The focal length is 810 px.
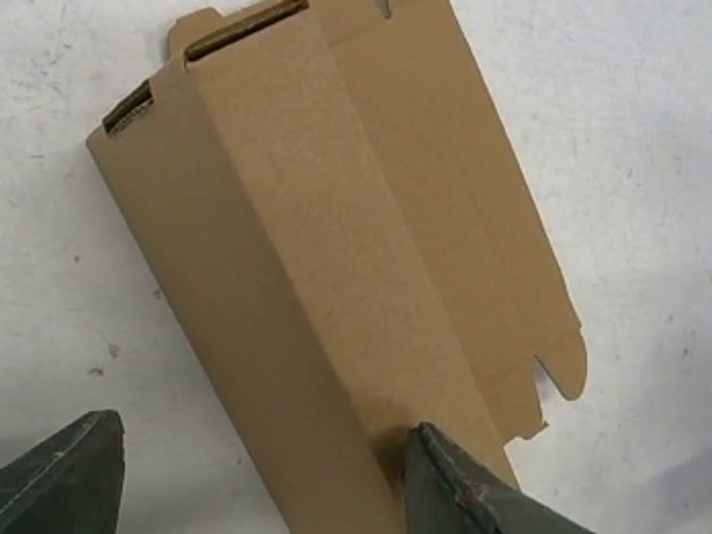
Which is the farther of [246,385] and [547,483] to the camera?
[547,483]

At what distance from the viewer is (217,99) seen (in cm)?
14.0

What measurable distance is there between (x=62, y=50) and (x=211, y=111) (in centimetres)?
8.4

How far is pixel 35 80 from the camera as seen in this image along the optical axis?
197 mm

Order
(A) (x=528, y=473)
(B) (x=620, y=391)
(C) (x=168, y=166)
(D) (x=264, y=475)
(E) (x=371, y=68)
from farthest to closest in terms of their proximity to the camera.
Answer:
(B) (x=620, y=391), (A) (x=528, y=473), (E) (x=371, y=68), (D) (x=264, y=475), (C) (x=168, y=166)

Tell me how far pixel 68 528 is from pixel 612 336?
26.1 cm

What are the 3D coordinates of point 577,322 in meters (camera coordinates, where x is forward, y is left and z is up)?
(0.311, -0.083, -0.021)

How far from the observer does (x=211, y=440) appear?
21.5 centimetres

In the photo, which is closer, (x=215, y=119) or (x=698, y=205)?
(x=215, y=119)

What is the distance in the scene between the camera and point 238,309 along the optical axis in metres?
0.174

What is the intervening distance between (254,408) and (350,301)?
2.29 inches

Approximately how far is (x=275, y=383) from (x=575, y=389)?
0.544 feet

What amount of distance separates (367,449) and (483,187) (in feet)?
0.500

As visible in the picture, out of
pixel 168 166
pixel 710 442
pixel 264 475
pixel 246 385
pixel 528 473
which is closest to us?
pixel 168 166

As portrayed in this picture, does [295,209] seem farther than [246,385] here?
No

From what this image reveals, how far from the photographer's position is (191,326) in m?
0.206

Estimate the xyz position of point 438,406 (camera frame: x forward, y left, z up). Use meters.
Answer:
(0.161, -0.016, -0.028)

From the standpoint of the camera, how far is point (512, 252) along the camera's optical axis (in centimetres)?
29.3

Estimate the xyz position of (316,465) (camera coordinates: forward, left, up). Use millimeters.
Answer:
(181, 9, -45)

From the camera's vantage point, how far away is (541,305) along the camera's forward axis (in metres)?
0.300

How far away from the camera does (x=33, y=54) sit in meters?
0.198

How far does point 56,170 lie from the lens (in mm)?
198

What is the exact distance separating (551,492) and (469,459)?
19.4 cm
